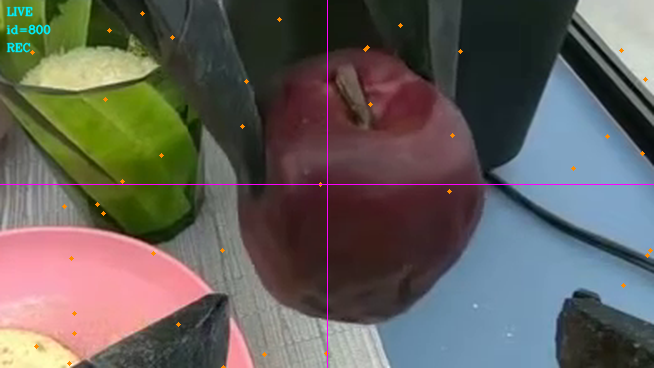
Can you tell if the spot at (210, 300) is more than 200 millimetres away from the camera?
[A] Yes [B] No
B

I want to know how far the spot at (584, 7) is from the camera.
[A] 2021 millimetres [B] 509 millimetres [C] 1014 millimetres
A

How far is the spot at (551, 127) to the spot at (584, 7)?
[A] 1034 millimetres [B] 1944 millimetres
B

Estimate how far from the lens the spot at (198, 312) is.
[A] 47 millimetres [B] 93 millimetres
B

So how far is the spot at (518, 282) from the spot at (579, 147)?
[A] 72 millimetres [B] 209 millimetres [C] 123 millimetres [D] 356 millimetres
C

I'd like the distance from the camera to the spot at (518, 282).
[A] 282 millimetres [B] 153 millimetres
A

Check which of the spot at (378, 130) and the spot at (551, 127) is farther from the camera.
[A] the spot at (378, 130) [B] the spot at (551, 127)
B

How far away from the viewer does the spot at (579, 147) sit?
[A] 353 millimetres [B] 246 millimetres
A

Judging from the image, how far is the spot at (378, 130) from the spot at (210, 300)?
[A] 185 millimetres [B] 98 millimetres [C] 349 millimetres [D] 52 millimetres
D

